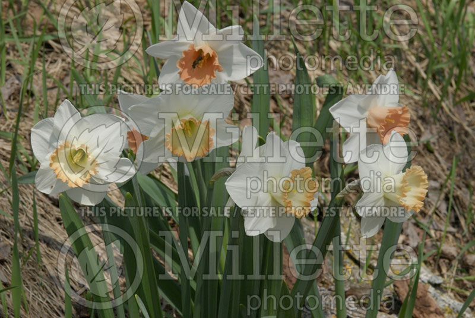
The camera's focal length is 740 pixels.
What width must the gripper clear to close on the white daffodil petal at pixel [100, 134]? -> 3.9cm
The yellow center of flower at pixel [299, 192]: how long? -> 4.3cm
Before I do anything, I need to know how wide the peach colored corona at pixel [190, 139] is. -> 4.5cm
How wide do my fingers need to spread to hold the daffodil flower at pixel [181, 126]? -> 7.6cm
